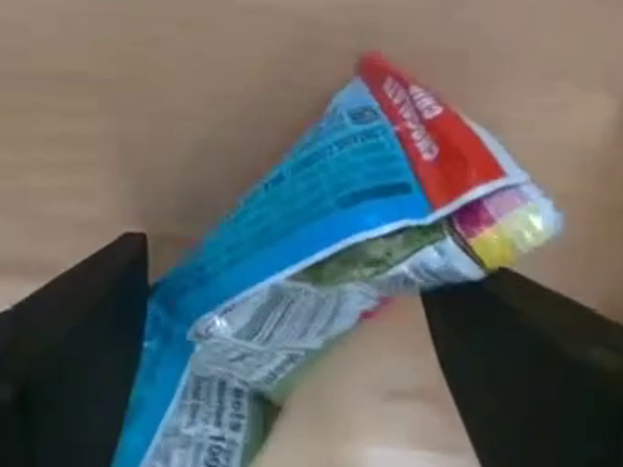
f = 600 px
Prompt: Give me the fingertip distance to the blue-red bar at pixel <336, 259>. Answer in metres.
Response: 0.02 metres

